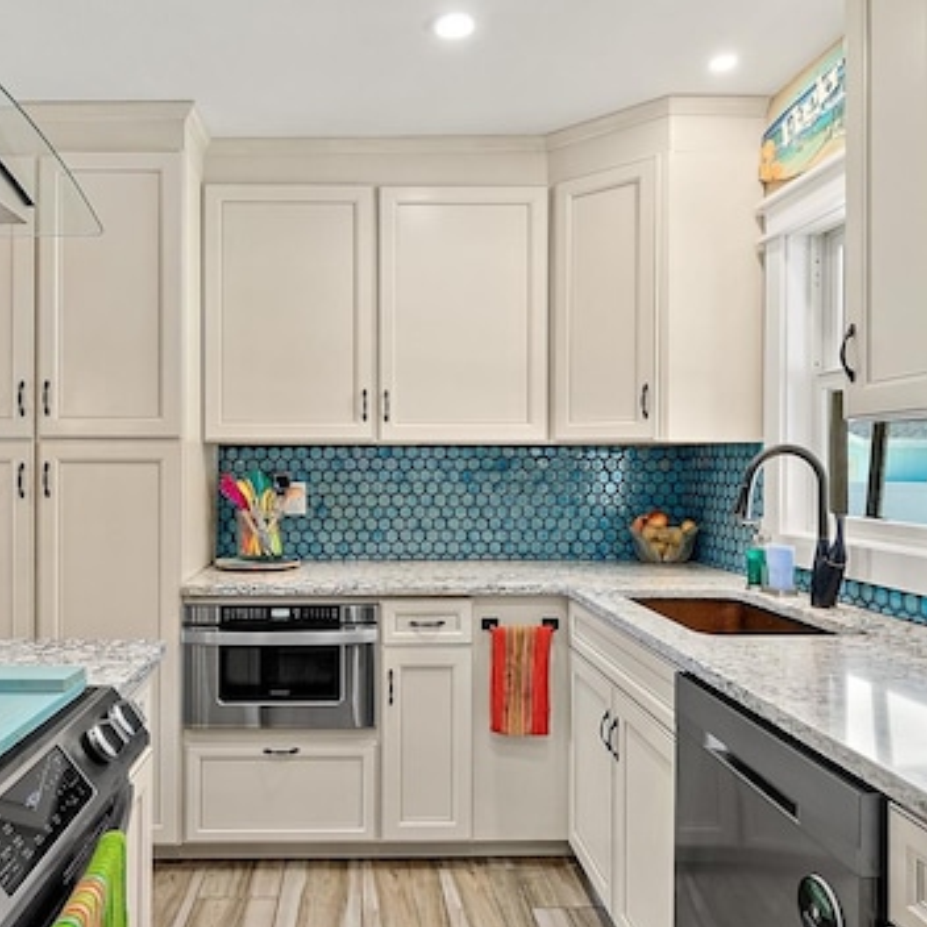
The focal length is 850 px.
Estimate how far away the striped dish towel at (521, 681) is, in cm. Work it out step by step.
Opposite edges: (522, 625), (521, 737)
Physical span ≈ 36.8 cm
Span in pixels = √((522 - 521)² + (737 - 625)²) = 112 px
Distance from the camera = focal length × physical span / span in pixels = 850 × 36.8 / 112 = 279.3 cm
